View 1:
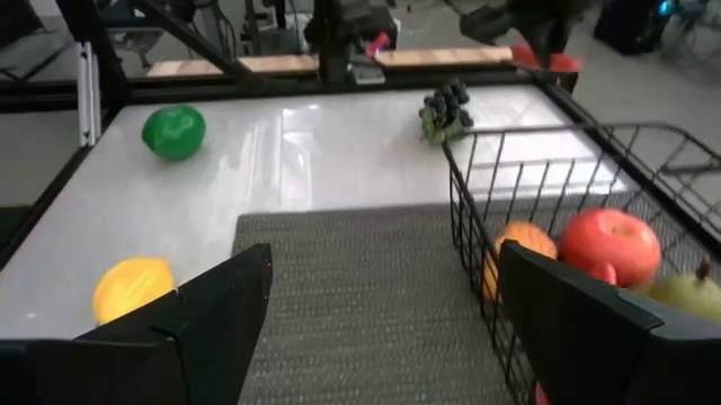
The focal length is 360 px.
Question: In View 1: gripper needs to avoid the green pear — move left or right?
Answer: left

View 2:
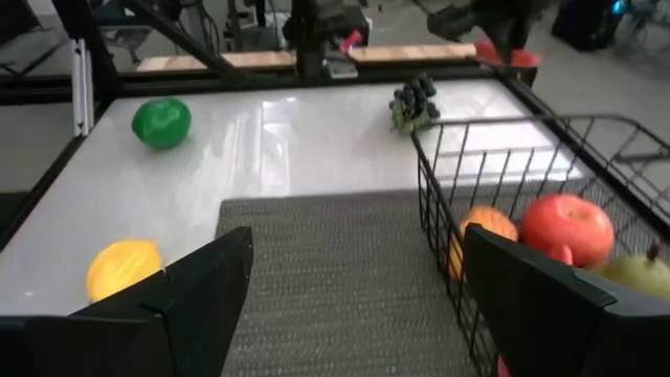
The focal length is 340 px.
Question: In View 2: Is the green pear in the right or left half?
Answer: right

